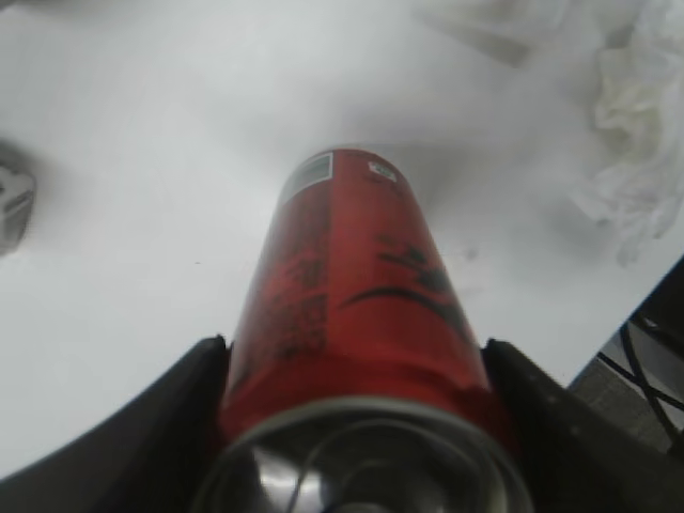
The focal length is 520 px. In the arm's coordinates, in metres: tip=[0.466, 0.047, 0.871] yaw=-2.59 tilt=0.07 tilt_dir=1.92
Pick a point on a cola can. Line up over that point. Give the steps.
Cola can: pixel (361, 406)
Spot straight below the gripper: (356, 220)
Offset right in the image ≈ 0.000 m
Offset up in the image ≈ 0.027 m, ignoring height (the point only appears below the landing spot because of the viewpoint)
Image right, in the arm's axes = (cos(yaw), sin(yaw)) = (cos(-2.59), sin(-2.59)) = (-0.852, -0.524)
Image up, in the arm's axes = (-sin(yaw), cos(yaw)) = (0.524, -0.852)
Move = offset right × image right + offset up × image up = 0.000 × (-0.852, -0.524) + 0.027 × (0.524, -0.852) = (0.014, -0.023) m
New position = tip + move = (0.466, 0.047) + (0.014, -0.023) = (0.480, 0.024) m
Length of the move = √(0.014² + (-0.023)²) = 0.027 m
Lined up to begin with (within 0.02 m)? 0.027 ≥ 0.02, so no
